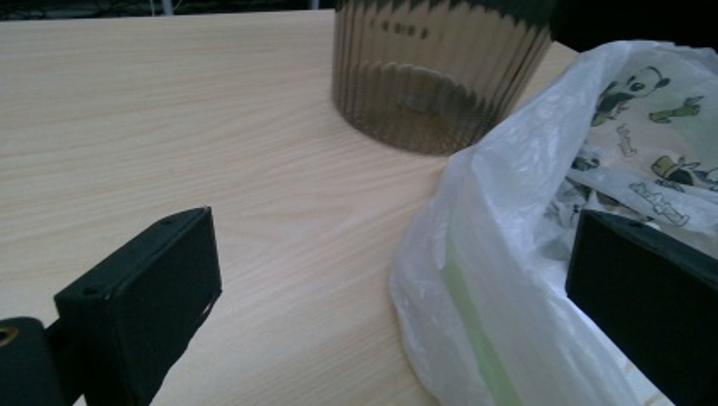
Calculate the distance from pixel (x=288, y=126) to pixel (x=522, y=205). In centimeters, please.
20.9 cm
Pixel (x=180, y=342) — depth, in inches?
2.9 in
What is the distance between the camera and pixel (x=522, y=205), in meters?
0.163 m
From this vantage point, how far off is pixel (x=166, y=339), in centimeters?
7.0 cm
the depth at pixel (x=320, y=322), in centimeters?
19.2 cm
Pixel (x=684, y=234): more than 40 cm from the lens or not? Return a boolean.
false
